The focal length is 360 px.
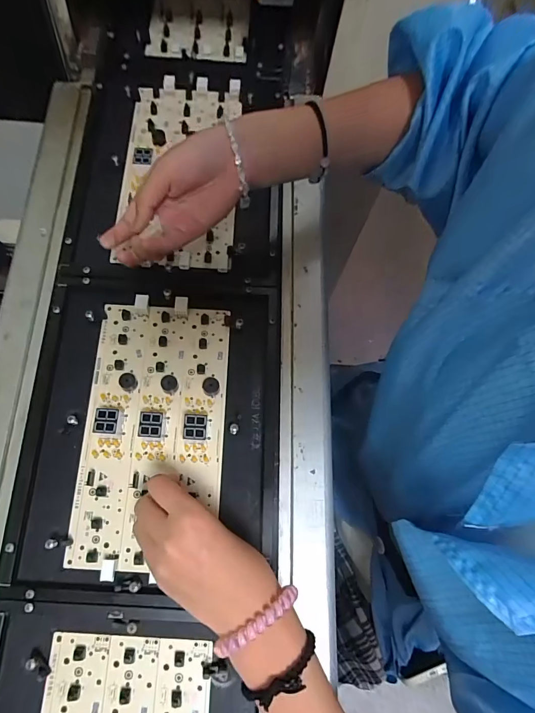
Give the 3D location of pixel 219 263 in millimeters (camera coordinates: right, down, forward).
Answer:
(-55, -93, 413)

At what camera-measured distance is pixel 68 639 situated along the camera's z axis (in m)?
0.25

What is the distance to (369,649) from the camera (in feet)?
1.43

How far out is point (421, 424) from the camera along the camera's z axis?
309 mm

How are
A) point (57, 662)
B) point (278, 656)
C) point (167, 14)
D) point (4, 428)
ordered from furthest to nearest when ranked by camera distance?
point (167, 14) → point (4, 428) → point (57, 662) → point (278, 656)

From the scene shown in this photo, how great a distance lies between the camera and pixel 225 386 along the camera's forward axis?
35.9 cm

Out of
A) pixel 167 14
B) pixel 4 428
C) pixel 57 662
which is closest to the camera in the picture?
pixel 57 662

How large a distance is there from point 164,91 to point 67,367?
0.38 m

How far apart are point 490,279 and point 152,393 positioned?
0.28m

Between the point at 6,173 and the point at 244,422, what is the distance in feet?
2.05

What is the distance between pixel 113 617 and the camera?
0.25m

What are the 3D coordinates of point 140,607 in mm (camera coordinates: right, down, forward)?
(-104, 208, 258)

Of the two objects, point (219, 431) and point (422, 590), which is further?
point (219, 431)

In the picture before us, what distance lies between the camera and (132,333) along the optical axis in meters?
0.37

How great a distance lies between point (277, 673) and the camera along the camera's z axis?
19.9 centimetres

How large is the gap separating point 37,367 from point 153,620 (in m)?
0.26

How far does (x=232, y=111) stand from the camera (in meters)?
0.52

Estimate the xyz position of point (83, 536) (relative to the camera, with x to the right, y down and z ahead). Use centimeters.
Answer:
(-16.3, 16.1, 28.3)

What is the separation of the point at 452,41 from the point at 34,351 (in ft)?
1.45

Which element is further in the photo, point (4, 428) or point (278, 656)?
point (4, 428)

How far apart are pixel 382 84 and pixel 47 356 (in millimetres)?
401

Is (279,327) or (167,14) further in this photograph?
(167,14)

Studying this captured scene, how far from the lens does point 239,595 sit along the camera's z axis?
217mm
